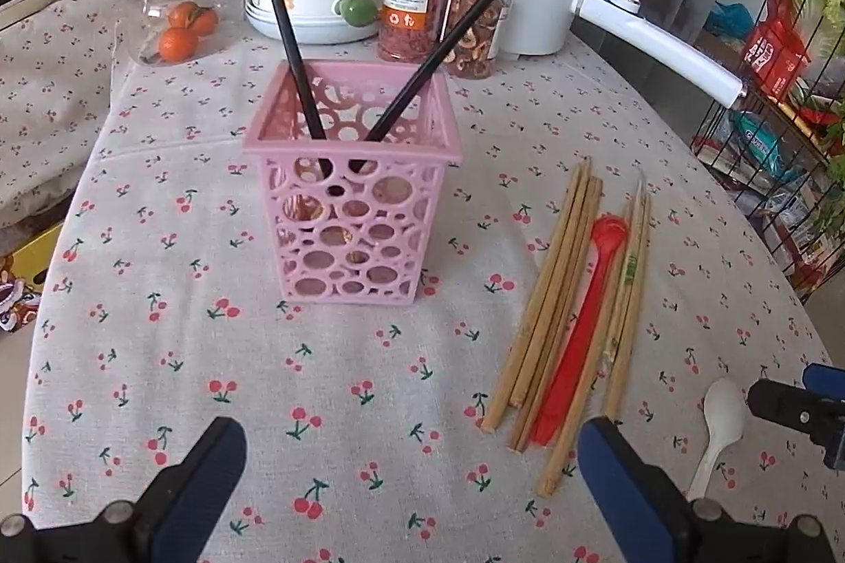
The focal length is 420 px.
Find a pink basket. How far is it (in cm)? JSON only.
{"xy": [354, 197], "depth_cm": 15.6}
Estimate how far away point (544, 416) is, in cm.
19.4
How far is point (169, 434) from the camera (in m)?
0.166
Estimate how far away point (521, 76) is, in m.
0.388
